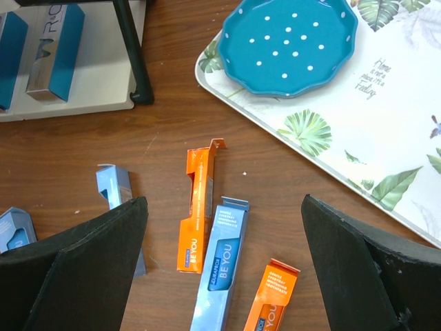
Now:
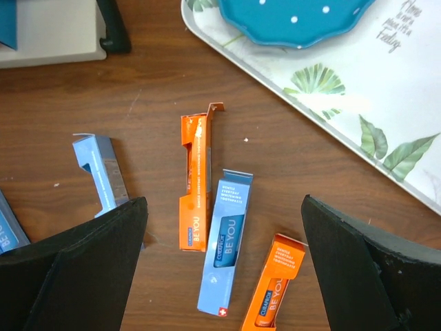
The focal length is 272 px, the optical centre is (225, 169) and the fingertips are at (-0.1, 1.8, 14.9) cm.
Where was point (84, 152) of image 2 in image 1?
[104, 180]
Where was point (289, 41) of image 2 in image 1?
[279, 91]
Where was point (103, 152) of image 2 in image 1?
[120, 180]
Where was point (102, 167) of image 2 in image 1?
[117, 193]
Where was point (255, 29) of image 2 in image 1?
[253, 83]
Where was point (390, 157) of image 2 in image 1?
[377, 188]
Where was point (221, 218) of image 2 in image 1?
[217, 241]
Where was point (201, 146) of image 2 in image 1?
[203, 175]
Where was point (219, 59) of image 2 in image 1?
[224, 108]
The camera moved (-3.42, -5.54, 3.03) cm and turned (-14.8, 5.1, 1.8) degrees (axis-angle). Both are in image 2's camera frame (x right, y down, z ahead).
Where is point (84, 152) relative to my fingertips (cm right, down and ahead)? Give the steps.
Match in image 1: (104, 180)
Lens distortion: small
With the camera's turn undone = (104, 180) rotated by (14.8, -5.1, -1.8) degrees = (70, 112)
Shift in y = 112 − 152 = -40 px
Pixels from centre = 112 − 169 = -57 px
Depth = (focal length × move down − pixels from centre × move ahead) / shift = (272 × (-5.54) − (-57) × 3.03) / (-40) = (-1506.88 − (-172.71)) / (-40) = -1334.17 / (-40) = 33.4 cm
Right of the camera ≈ -17.5 cm
Down from the camera ≈ -2.1 cm
Offset = (right, down, depth) − fingertips = (-17.5, -2.1, 33.4) − (-0.1, 1.8, 14.9) = (-17.4, -3.9, 18.5) cm
Would closing now pinch that exact spot? no
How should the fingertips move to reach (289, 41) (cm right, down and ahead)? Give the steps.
Match in image 1: (279, 91)
Lens distortion: small
With the camera's turn undone = (279, 91) rotated by (14.8, -5.1, -1.8) degrees = (255, 7)
Shift in x = 255 − 289 = -34 px
Pixels from centre = 255 − 225 = 30 px
Depth = (focal length × move right − pixels from centre × move ahead) / shift = (272 × (-3.42) − 30 × 3.03) / (-34) = (-930.24 − 90.9) / (-34) = -1021.14 / (-34) = 30.0 cm
Right of the camera ≈ 7.0 cm
Down from the camera ≈ -14.3 cm
Offset = (right, down, depth) − fingertips = (7.0, -14.3, 30.0) − (-0.1, 1.8, 14.9) = (7.1, -16.1, 15.1) cm
Would closing now pinch that exact spot? no
